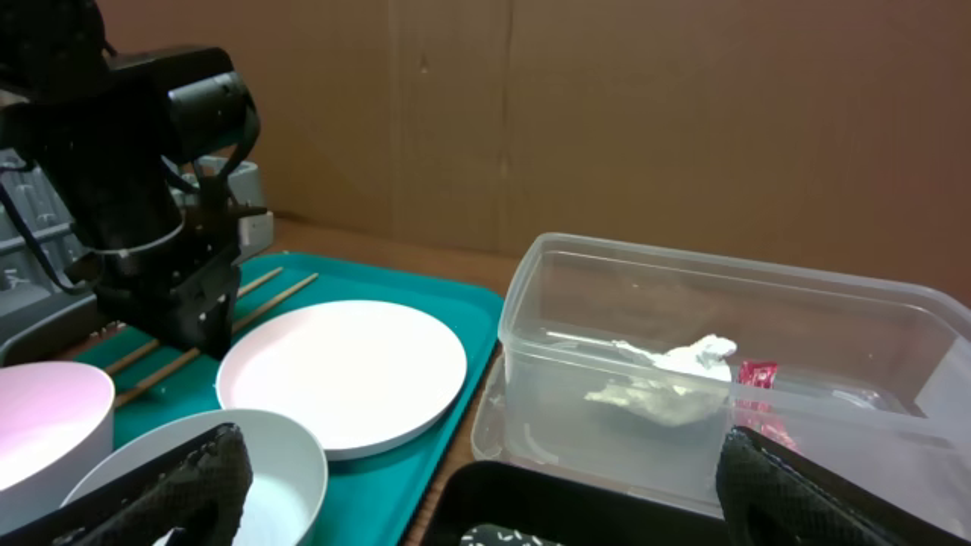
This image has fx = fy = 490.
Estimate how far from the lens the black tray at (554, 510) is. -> 27.1cm
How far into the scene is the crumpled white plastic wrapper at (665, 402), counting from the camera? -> 27.2cm
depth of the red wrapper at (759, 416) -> 25.8cm
